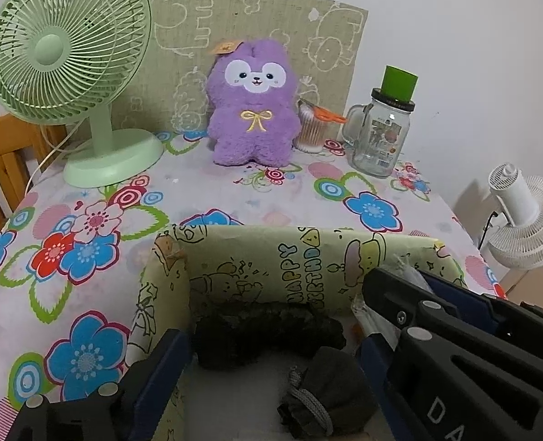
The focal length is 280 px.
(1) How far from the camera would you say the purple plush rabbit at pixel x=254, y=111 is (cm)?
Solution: 37.7 cm
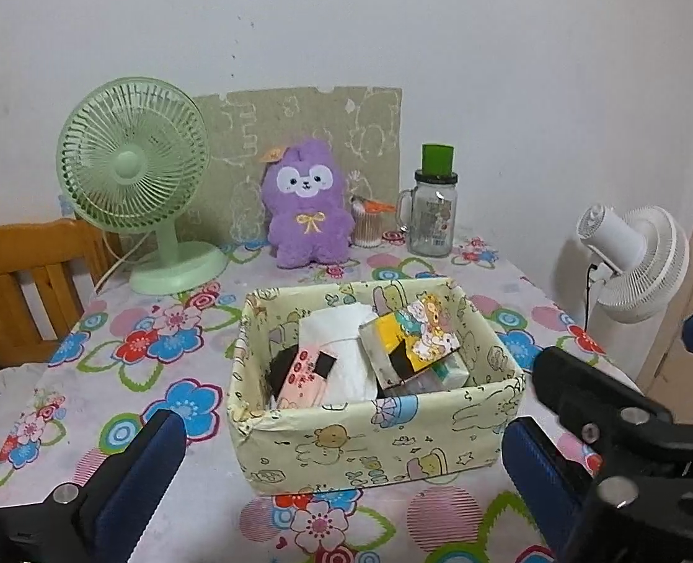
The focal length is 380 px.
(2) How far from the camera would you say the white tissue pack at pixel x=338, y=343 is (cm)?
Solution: 29.6 cm
